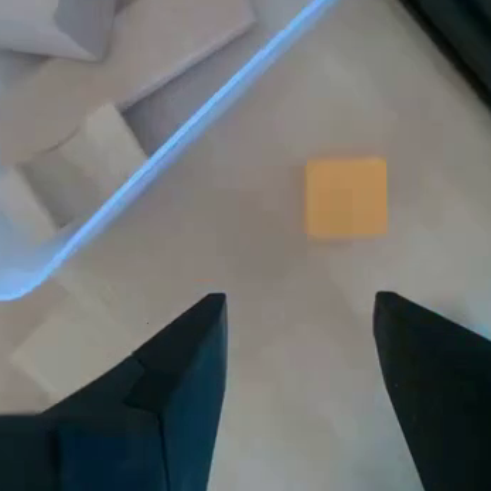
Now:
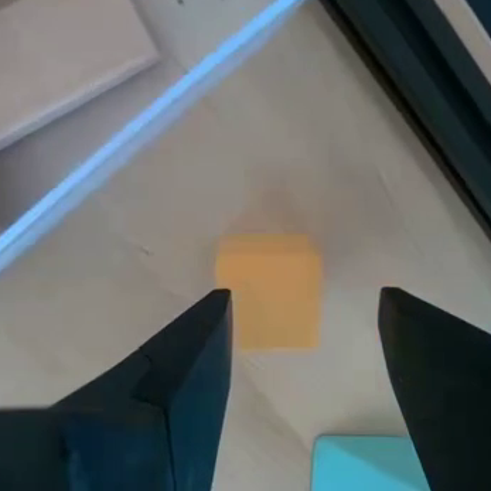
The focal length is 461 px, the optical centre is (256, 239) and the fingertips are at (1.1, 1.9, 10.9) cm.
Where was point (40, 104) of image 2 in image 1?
[172, 60]
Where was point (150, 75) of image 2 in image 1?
[250, 36]
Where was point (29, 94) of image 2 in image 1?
[165, 54]
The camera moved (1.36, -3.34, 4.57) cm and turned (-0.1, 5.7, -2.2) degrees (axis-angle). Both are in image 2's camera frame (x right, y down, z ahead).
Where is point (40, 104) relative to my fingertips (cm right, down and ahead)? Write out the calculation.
Same point in image 1: (172, 60)
Lens distortion: small
Without the rotation = (172, 60) rotated by (0.1, -5.7, 2.2) degrees = (131, 51)
Disparity in x = 131 - 40 = 91 px
Pixels from centre = 131 - 256 = -125 px
Depth = (focal length × move right - pixels from centre × move ahead) / disparity = (461 × 1.36 - (-125) × 4.57) / 91 = (626.96 - (-571.25)) / 91 = 1198.21 / 91 = 13.2 cm
Right of the camera = (x - centre x) × depth / focal length = (40 - 256) × 13.2 / 461 = -6.2 cm
Down from the camera = (y - centre y) × depth / focal length = (104 - 239) × 13.2 / 461 = -3.9 cm
Offset = (right, down, depth) - fingertips = (-6.2, -3.9, 13.2) - (1.1, 1.9, 10.9) = (-7.3, -5.8, 2.3) cm
Between the fingers? no
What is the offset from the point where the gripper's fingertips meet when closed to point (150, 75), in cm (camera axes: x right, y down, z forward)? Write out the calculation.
Same point in image 1: (250, 36)
Lens distortion: small
Without the rotation = (250, 36) rotated by (0.1, -5.7, 2.2) degrees = (212, 33)
Disparity in x = 212 - 150 = 62 px
Pixels from centre = 212 - 256 = -44 px
Depth = (focal length × move right - pixels from centre × move ahead) / disparity = (461 × 1.36 - (-44) × 4.57) / 62 = (626.96 - (-201.08)) / 62 = 828.04 / 62 = 13.4 cm
Right of the camera = (x - centre x) × depth / focal length = (150 - 256) × 13.4 / 461 = -3.1 cm
Down from the camera = (y - centre y) × depth / focal length = (75 - 239) × 13.4 / 461 = -4.8 cm
Offset = (right, down, depth) - fingertips = (-3.1, -4.8, 13.4) - (1.1, 1.9, 10.9) = (-4.2, -6.7, 2.5) cm
Between the fingers? no
